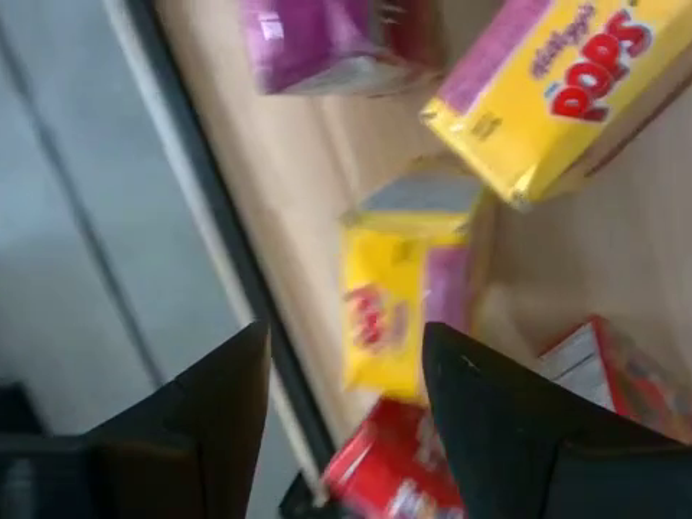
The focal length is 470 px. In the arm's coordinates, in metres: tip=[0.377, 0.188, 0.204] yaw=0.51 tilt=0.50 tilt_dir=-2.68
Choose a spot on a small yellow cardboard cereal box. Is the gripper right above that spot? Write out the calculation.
Small yellow cardboard cereal box: at (417, 238)
Where the gripper would land: (405, 289)
Error right in the picture ≈ 0.003 m
Error up in the picture ≈ 0.017 m
Picture right, in the arm's axes = (cos(yaw), sin(yaw)) = (cos(0.51), sin(0.51)) = (0.873, 0.488)
Picture up, in the arm's axes = (-sin(yaw), cos(yaw)) = (-0.488, 0.873)
Move = error right × picture right + error up × picture up = 0.003 × (0.873, 0.488) + 0.017 × (-0.488, 0.873) = (-0.006, 0.016) m
Target = tip + move = (0.377, 0.188) + (-0.006, 0.016) = (0.371, 0.204) m
Distance to move = √((-0.006)² + 0.016²) = 0.017 m
Lined up (within 0.02 m)? 0.017 < 0.02, so yes
